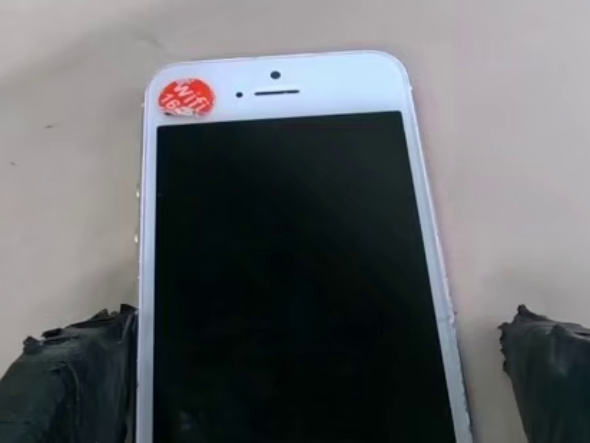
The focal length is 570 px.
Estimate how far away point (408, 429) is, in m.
0.093
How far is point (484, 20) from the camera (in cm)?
13.7
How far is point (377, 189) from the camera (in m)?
0.110
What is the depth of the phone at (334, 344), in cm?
10.0
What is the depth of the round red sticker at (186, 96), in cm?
12.4
